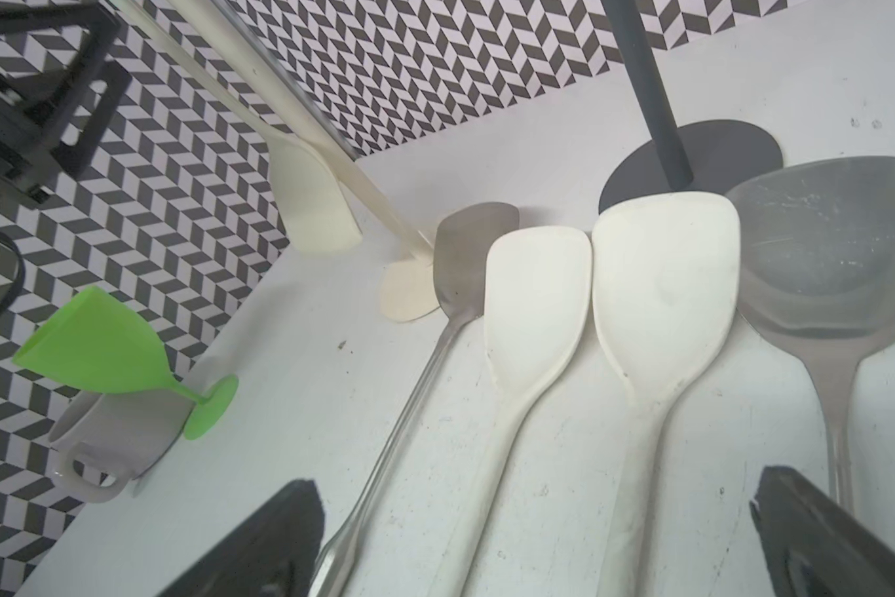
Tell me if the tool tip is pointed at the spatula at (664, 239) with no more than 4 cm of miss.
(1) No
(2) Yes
1
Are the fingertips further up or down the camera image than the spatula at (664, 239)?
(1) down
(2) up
1
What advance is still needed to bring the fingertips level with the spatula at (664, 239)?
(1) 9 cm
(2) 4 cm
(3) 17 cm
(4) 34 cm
3
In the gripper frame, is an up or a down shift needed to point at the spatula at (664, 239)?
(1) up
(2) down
2
